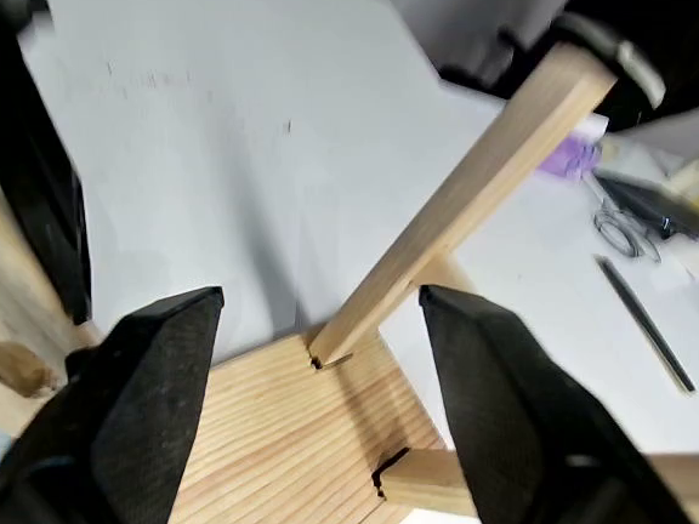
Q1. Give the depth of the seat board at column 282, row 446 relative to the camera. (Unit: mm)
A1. 209

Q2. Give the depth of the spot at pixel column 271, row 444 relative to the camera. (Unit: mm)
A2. 207

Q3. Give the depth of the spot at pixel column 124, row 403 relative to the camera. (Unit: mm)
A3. 55

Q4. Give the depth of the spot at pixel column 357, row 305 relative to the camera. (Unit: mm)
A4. 217

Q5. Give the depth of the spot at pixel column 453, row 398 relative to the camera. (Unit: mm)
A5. 84

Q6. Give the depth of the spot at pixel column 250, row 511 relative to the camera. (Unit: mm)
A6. 185

